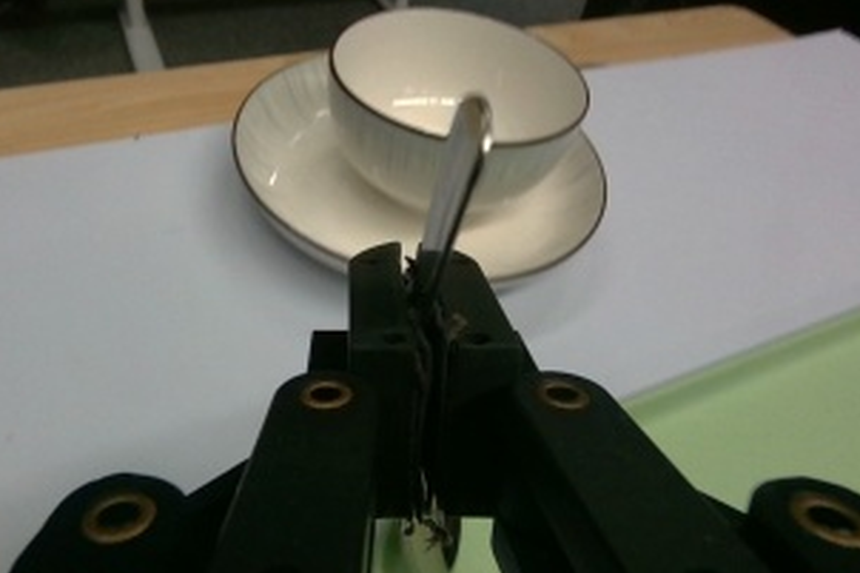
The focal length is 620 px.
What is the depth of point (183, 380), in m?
0.24
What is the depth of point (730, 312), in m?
0.29
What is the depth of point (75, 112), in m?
0.37
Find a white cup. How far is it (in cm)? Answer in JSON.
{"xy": [414, 55], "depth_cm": 31.0}
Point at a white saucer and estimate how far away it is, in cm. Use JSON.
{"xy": [331, 212], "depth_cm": 29.8}
